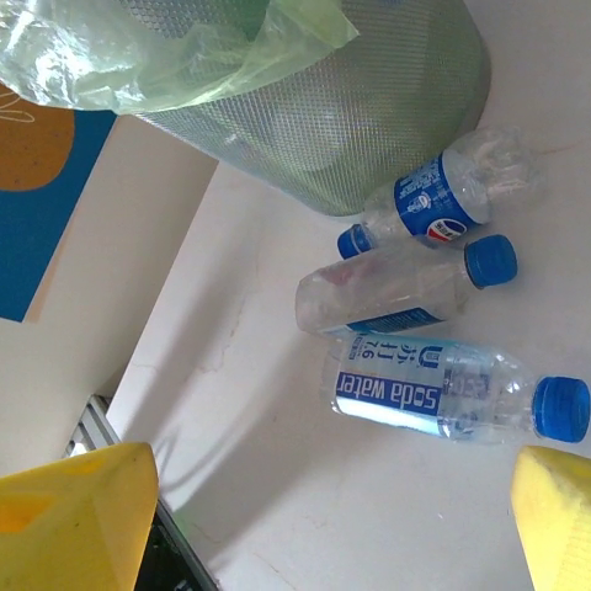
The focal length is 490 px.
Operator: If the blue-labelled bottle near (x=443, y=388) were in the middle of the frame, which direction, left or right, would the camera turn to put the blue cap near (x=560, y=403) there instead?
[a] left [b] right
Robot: [b] right
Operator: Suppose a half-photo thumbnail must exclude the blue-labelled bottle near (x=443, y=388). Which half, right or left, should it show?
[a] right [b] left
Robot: [b] left
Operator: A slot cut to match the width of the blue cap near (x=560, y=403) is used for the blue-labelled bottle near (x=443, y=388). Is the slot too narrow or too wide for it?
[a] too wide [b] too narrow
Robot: [b] too narrow
